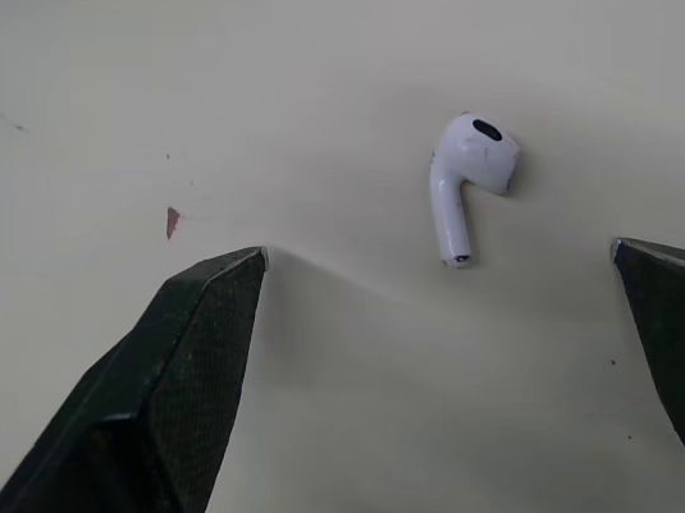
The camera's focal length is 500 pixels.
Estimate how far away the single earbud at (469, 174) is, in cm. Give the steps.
True size ~ 2.6 cm
Opposite edges: (438, 242), (493, 125)
Apparent size = sqrt((493 - 438)**2 + (242 - 125)**2) = 129 px
Distance from the camera = focal length * true size / apparent size = 500 * 2.6 / 129 = 10.1 cm
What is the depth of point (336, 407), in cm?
9.9
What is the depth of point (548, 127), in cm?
10.6
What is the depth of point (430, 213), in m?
0.11
